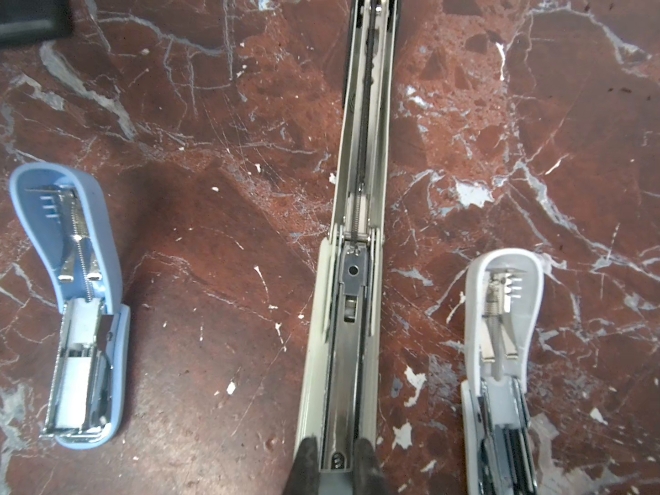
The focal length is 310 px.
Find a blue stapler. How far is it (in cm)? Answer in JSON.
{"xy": [57, 198], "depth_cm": 12.5}
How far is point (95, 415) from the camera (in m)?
0.131
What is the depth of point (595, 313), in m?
0.160
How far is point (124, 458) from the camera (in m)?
0.138
